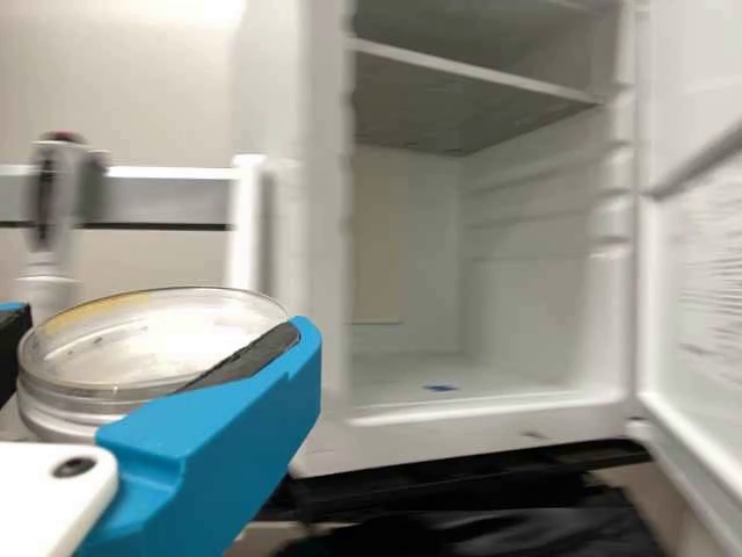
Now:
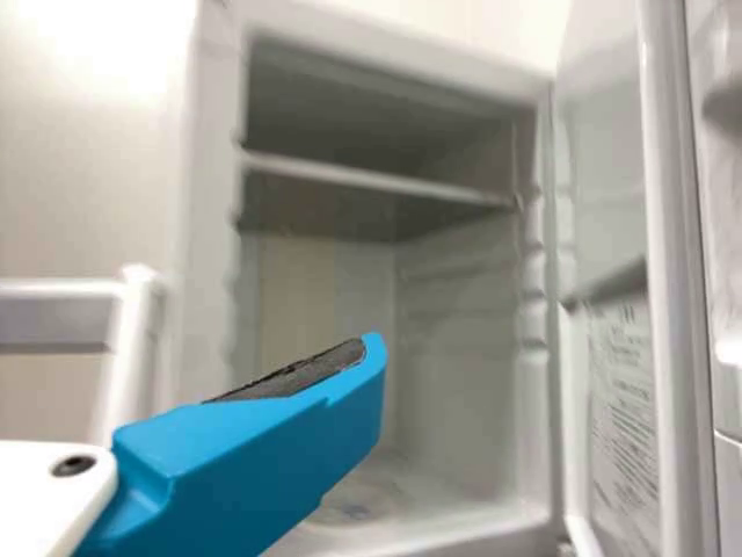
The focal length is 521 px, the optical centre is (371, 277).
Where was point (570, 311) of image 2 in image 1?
[658, 198]
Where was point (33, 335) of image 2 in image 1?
[159, 216]
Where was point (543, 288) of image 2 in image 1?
[624, 183]
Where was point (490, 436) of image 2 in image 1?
[561, 330]
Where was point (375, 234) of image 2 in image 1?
[444, 145]
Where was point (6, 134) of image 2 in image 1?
[88, 46]
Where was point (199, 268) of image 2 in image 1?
[318, 147]
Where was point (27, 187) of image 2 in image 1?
[111, 99]
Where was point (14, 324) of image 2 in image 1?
[141, 206]
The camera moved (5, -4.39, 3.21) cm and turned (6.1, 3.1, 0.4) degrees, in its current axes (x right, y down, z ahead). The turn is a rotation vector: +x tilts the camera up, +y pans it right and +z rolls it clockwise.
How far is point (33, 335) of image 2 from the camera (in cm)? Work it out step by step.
In image 1: (159, 216)
Lens distortion: small
Corrected for the turn = (159, 216) rotated by (-6.1, -3.1, -0.4) degrees = (127, 273)
Parallax in x = 127 - 33 = 94 px
Pixels from centre = 127 - 371 = -244 px
Depth = (focal length * move right - pixels from centre * move ahead) / parallax = (521 * 5 - (-244) * 3.21) / 94 = (2605 - (-783.24)) / 94 = 3388.24 / 94 = 36.0 cm
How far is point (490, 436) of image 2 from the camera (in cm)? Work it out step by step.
In image 1: (561, 330)
Lens distortion: small
Corrected for the turn = (561, 330) rotated by (-6.1, -3.1, -0.4) degrees = (533, 384)
Parallax in y = 384 - 436 = -52 px
Pixels from centre = 384 - 277 = 107 px
Depth = (focal length * move down - pixels from centre * move ahead) / parallax = (521 * (-4.39) - 107 * 3.21) / (-52) = (-2287.19 - 343.47) / (-52) = -2630.66 / (-52) = 50.6 cm
